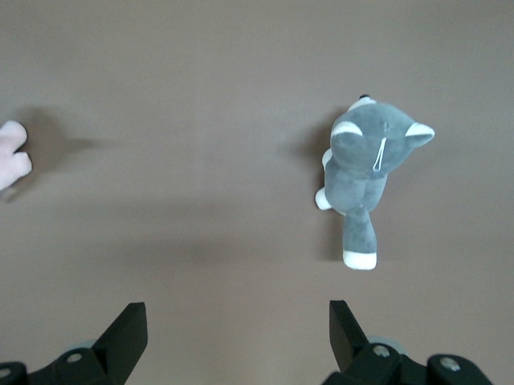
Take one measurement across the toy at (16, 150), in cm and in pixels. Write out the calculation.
True span ≈ 10.2 cm
Edges: (16, 122), (16, 180)
Apparent span = 180 − 122 = 58 px
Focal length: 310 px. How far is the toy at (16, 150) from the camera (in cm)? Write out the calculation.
Distance from the camera = focal length × true span ÷ apparent span = 310 × 10.2 ÷ 58 = 54.5 cm
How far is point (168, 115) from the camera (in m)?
0.560
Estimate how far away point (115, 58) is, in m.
0.546
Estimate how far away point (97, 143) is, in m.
0.562
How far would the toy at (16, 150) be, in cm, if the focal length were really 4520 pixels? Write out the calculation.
Distance from the camera = focal length × true span ÷ apparent span = 4520 × 10.2 ÷ 58 = 794.9 cm
